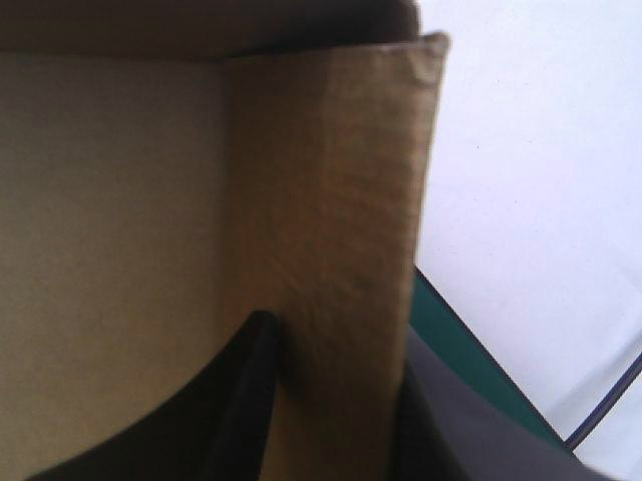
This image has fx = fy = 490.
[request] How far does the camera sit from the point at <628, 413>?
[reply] 0.330 m.
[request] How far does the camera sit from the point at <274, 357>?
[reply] 0.112 m.
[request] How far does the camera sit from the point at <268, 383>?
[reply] 0.107 m.
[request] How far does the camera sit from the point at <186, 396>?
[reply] 0.081 m.
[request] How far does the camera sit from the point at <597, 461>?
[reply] 0.333 m.
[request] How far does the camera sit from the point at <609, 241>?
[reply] 0.294 m.
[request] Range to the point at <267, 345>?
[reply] 0.103 m.
